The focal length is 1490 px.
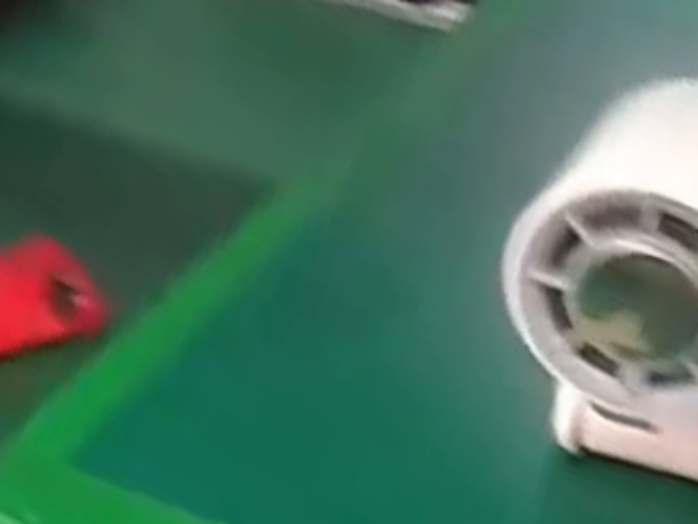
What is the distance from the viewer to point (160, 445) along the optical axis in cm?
41.0

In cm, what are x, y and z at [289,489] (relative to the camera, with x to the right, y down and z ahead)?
(-1.6, 6.4, 42.4)

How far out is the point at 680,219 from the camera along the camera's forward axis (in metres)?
0.31

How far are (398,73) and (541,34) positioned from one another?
0.07 m

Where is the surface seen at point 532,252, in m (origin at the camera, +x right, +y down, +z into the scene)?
(0.041, -0.002, 0.328)

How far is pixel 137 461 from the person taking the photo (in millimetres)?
403

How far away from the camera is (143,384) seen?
1.379 ft

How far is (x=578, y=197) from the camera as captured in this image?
320mm

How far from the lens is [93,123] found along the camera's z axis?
3.186 ft

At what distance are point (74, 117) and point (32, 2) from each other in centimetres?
12.0

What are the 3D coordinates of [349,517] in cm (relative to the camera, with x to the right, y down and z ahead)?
(0.0, 7.3, 42.7)

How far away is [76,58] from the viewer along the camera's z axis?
0.91 m

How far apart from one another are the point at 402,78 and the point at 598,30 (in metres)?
0.10

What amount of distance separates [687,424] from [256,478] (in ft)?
0.42

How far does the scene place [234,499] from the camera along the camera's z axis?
1.354 ft

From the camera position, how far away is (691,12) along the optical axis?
1.929 ft
